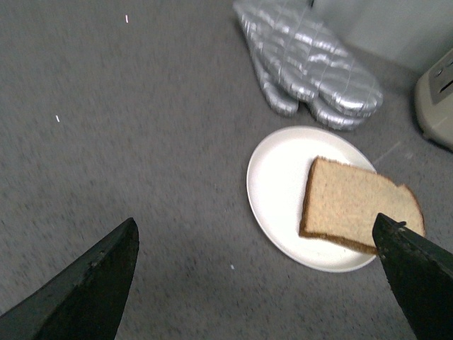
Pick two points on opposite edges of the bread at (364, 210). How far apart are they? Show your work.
Real size ~ 14.2 cm
Endpoints: (305, 194), (424, 227)
Size in the image = sqrt((424 - 305)**2 + (227 - 194)**2) = 123 px
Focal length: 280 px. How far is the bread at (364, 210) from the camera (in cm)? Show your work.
Distance = focal length * real size / size in the image = 280 * 14.2 / 123 = 32.3 cm
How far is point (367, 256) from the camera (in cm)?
31.9
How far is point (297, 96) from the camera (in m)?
0.383
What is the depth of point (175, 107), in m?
0.379
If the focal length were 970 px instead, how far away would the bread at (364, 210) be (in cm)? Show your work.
Distance = focal length * real size / size in the image = 970 * 14.2 / 123 = 112.0 cm
